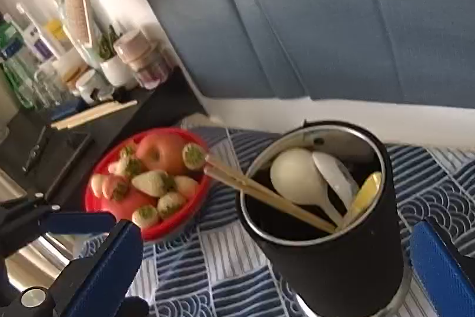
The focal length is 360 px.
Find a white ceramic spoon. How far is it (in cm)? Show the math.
Position in the image: (297, 180)
Opposite edges: (288, 199), (324, 181)
Size in pixels = √((324 − 288)² + (199 − 181)²) = 40 px
Real size ≈ 3.0 cm
Distance = focal length × real size / size in pixels = 360 × 3.0 / 40 = 27.0 cm
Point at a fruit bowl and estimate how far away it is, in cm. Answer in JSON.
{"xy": [176, 222], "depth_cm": 38.6}
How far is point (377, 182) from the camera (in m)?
0.23
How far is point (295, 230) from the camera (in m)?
0.27
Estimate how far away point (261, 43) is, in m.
0.51
